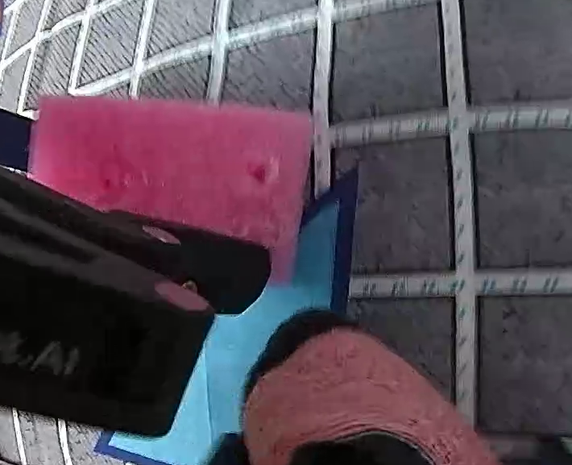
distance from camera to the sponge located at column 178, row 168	13.5 cm
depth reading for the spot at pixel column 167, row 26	17.9 cm
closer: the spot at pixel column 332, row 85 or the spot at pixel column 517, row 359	the spot at pixel column 517, row 359
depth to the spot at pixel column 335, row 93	14.2 cm
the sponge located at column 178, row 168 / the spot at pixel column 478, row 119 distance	8.1 cm
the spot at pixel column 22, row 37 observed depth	23.4 cm
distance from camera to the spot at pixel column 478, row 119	12.2 cm
